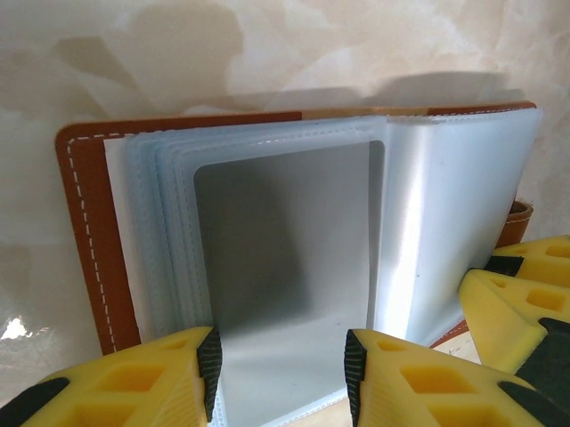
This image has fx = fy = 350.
[request] I want to know how far the credit card near 285,258 is from the camera.
A. 10cm
B. 17cm
C. 6cm
D. 30cm
[reply] A
[request] I need to know which of pixel 268,259 and pixel 431,303 is farther from the camera.
A. pixel 268,259
B. pixel 431,303
[reply] B
[request] What's the depth of the top pocket near 378,222 in this frame?
A. 11cm
B. 3cm
C. 23cm
D. 5cm
[reply] A
[request] I need the actual distance from the credit card near 285,258 to pixel 494,60, not the on-screen one.
A. 11cm
B. 20cm
[reply] A
[request] Guess how far pixel 494,60 is from the lens.
A. 12cm
B. 6cm
C. 3cm
[reply] A
[request] Pixel 565,339 is less than 7cm from camera, true?
A. Yes
B. No
[reply] B
[request] What's the range from the camera to pixel 540,171?
A. 16cm
B. 30cm
[reply] A
